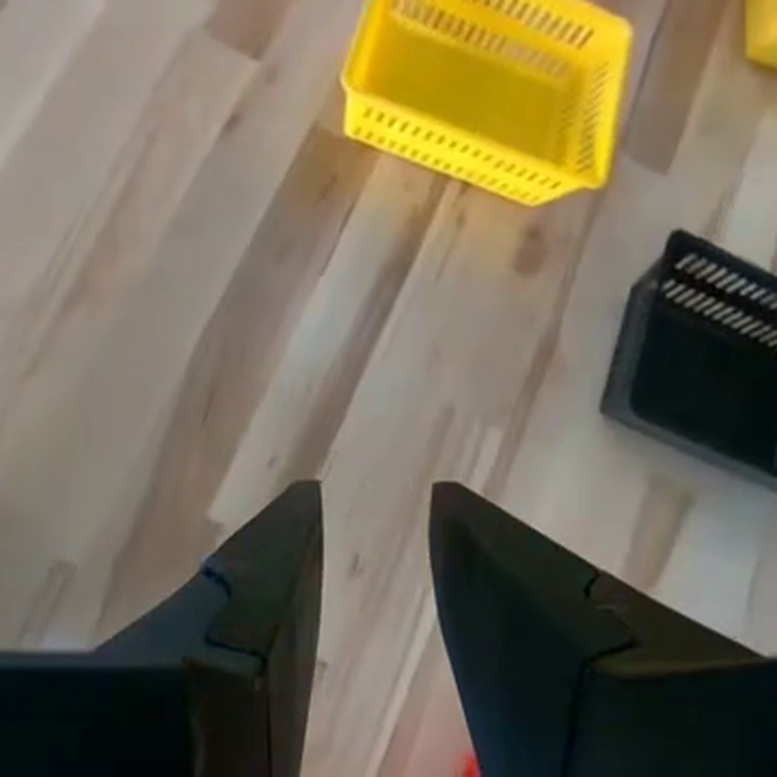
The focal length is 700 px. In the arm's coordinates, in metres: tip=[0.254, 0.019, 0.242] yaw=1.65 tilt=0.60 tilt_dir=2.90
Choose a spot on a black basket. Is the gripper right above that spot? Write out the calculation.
Black basket: pixel (747, 365)
Going straight down, the gripper lands at: (240, 542)
Offset right in the image ~ 0.321 m
Offset up in the image ~ 0.110 m
Image right, in the arm's axes = (cos(yaw), sin(yaw)) = (cos(1.65), sin(1.65)) = (-0.079, 0.997)
Image up, in the arm's axes = (-sin(yaw), cos(yaw)) = (-0.997, -0.079)
Move = offset right * image right + offset up * image up = 0.321 * (-0.079, 0.997) + 0.110 * (-0.997, -0.079) = (-0.135, 0.311) m
Goal = tip + move = (0.254, 0.019) + (-0.135, 0.311) = (0.119, 0.330) m
Distance to move = sqrt((-0.135)**2 + 0.311**2) = 0.339 m
Lined up (within 0.02 m)? 0.339 >= 0.02, so no
